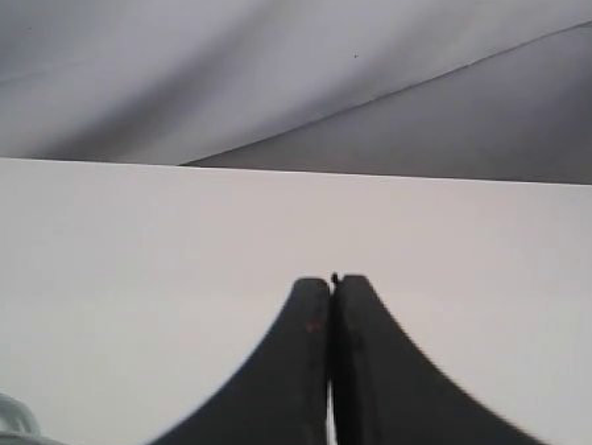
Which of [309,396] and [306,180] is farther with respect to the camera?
[306,180]

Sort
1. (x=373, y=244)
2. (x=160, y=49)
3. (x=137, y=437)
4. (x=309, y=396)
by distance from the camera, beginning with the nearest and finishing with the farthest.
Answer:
(x=309, y=396) → (x=137, y=437) → (x=373, y=244) → (x=160, y=49)

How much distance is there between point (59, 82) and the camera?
30.97 inches

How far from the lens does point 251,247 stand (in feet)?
1.83

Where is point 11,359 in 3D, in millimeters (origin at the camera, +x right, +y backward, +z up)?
(-178, -427, -85)

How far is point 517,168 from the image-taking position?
0.98 metres

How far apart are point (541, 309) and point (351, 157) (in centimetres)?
45.4

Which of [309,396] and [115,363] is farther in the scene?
[115,363]

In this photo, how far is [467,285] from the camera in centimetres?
52.8

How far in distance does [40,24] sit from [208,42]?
19.2cm

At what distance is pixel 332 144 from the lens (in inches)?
35.40

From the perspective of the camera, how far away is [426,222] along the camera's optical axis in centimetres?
61.8

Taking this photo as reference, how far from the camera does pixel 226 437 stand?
0.07 metres

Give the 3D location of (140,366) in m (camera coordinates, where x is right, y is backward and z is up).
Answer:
(-0.098, -0.427, -0.091)

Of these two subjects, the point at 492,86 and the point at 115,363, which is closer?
the point at 115,363

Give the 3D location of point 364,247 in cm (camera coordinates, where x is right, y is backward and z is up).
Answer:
(6.0, -57.0, -2.2)

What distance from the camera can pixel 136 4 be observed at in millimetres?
762

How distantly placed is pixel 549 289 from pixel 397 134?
42.9 centimetres

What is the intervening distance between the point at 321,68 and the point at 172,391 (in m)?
0.54

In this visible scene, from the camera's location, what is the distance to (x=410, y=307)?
49.8 centimetres

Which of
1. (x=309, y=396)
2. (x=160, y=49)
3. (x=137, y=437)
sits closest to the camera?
(x=309, y=396)

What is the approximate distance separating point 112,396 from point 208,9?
1.712 feet
